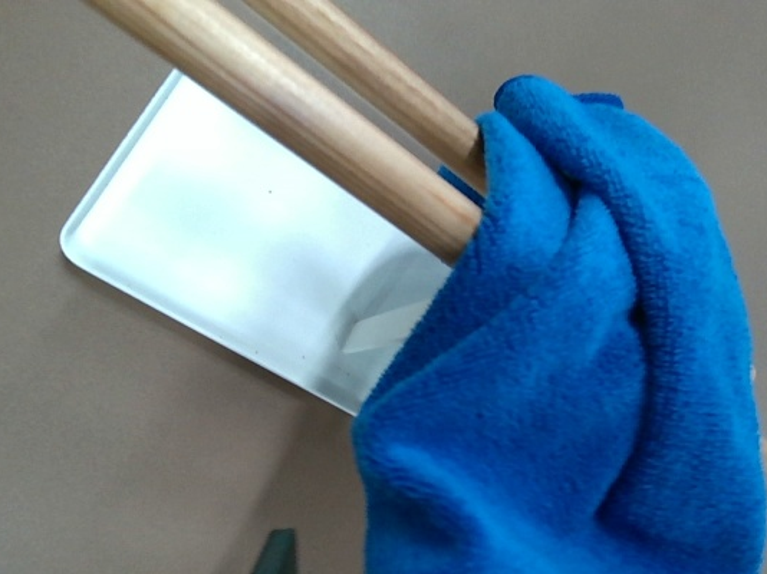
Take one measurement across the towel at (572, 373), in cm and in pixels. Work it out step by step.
Real span ≈ 8.3 cm
Endpoints: (382, 376), (748, 372)
Span in the image = √((748 - 382)² + (376 - 372)²) = 366 px
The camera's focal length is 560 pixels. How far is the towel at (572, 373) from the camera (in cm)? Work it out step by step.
Distance = focal length × real span / span in the image = 560 × 8.3 / 366 = 12.7 cm
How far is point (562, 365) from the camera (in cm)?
11.7
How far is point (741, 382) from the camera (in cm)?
12.4
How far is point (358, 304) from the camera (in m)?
0.256
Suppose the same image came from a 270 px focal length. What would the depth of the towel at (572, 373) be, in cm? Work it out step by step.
Distance = focal length × real span / span in the image = 270 × 8.3 / 366 = 6.1 cm
